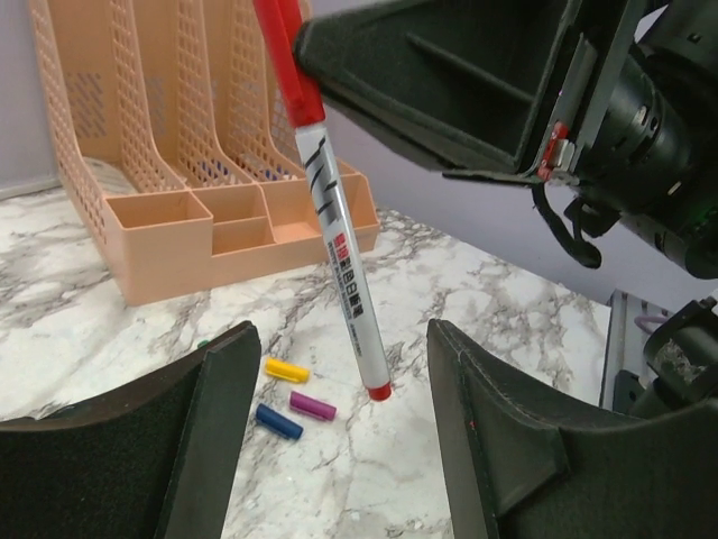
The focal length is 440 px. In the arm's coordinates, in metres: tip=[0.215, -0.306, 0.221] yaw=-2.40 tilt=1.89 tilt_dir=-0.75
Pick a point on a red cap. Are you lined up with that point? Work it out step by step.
Red cap: pixel (297, 92)
Where the gripper would land, going straight down: (341, 330)
Offset right in the image ≈ -0.027 m
Offset up in the image ≈ 0.014 m
Image right, in the arm's axes = (cos(yaw), sin(yaw)) = (cos(-2.40), sin(-2.40)) = (-0.737, -0.675)
Image up, in the arm's axes = (-sin(yaw), cos(yaw)) = (0.675, -0.737)
Move = offset right · image right + offset up · image up = -0.027 · (-0.737, -0.675) + 0.014 · (0.675, -0.737) = (0.029, 0.008) m
Goal = tip + move = (0.215, -0.306) + (0.029, 0.008) = (0.244, -0.298) m
Length of the move = √(0.029² + 0.008²) = 0.030 m
Lined up (within 0.02 m)? 0.030 ≥ 0.02, so no
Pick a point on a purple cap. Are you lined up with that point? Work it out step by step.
Purple cap: pixel (305, 404)
Where the gripper would land, going straight down: (341, 330)
Offset right in the image ≈ 0.002 m
Offset up in the image ≈ 0.141 m (as if seen from straight overhead; perspective puts the point's pixel below the landing spot)
Image right, in the arm's axes = (cos(yaw), sin(yaw)) = (cos(-2.40), sin(-2.40)) = (-0.737, -0.675)
Image up, in the arm's axes = (-sin(yaw), cos(yaw)) = (0.675, -0.737)
Move = offset right · image right + offset up · image up = 0.002 · (-0.737, -0.675) + 0.141 · (0.675, -0.737) = (0.094, -0.105) m
Goal = tip + move = (0.215, -0.306) + (0.094, -0.105) = (0.309, -0.411) m
Length of the move = √(0.094² + (-0.105)²) = 0.141 m
Lined up (within 0.02 m)? 0.141 ≥ 0.02, so no
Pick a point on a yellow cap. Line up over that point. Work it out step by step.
Yellow cap: pixel (275, 367)
Where the gripper would land, going straight down: (341, 330)
Offset right in the image ≈ -0.030 m
Offset up in the image ≈ 0.178 m (as if seen from straight overhead; perspective puts the point's pixel below the landing spot)
Image right, in the arm's axes = (cos(yaw), sin(yaw)) = (cos(-2.40), sin(-2.40)) = (-0.737, -0.675)
Image up, in the arm's axes = (-sin(yaw), cos(yaw)) = (0.675, -0.737)
Move = offset right · image right + offset up · image up = -0.030 · (-0.737, -0.675) + 0.178 · (0.675, -0.737) = (0.142, -0.111) m
Goal = tip + move = (0.215, -0.306) + (0.142, -0.111) = (0.357, -0.417) m
Length of the move = √(0.142² + (-0.111)²) = 0.180 m
Already lined up (within 0.02 m)? 0.180 ≥ 0.02, so no
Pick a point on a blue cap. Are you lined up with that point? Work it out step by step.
Blue cap: pixel (275, 421)
Where the gripper would land, going straight down: (341, 330)
Offset right in the image ≈ -0.020 m
Offset up in the image ≈ 0.120 m (as if seen from straight overhead; perspective puts the point's pixel below the landing spot)
Image right, in the arm's axes = (cos(yaw), sin(yaw)) = (cos(-2.40), sin(-2.40)) = (-0.737, -0.675)
Image up, in the arm's axes = (-sin(yaw), cos(yaw)) = (0.675, -0.737)
Move = offset right · image right + offset up · image up = -0.020 · (-0.737, -0.675) + 0.120 · (0.675, -0.737) = (0.096, -0.075) m
Goal = tip + move = (0.215, -0.306) + (0.096, -0.075) = (0.311, -0.381) m
Length of the move = √(0.096² + (-0.075)²) = 0.122 m
Lined up (within 0.02 m)? 0.122 ≥ 0.02, so no
